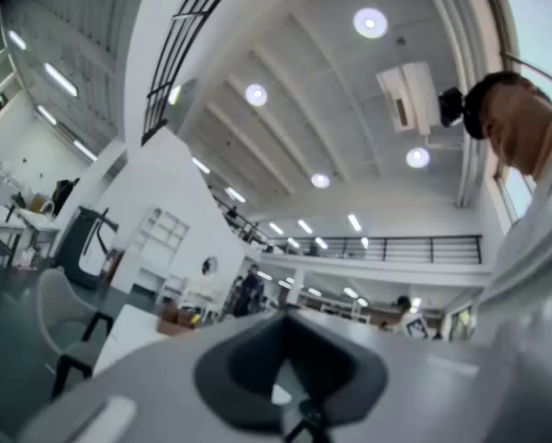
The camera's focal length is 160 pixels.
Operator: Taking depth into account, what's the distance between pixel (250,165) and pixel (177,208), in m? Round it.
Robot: 4.6 m
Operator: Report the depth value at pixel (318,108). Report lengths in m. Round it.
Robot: 4.2 m
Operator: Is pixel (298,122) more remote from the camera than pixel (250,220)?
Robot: No
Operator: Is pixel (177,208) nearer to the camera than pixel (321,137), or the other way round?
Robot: Pixel (177,208)
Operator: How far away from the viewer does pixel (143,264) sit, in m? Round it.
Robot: 2.5 m
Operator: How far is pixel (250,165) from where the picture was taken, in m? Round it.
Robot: 7.3 m
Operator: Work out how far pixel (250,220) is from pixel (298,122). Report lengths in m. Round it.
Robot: 6.0 m
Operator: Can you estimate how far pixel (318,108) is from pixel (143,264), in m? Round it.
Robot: 5.9 m
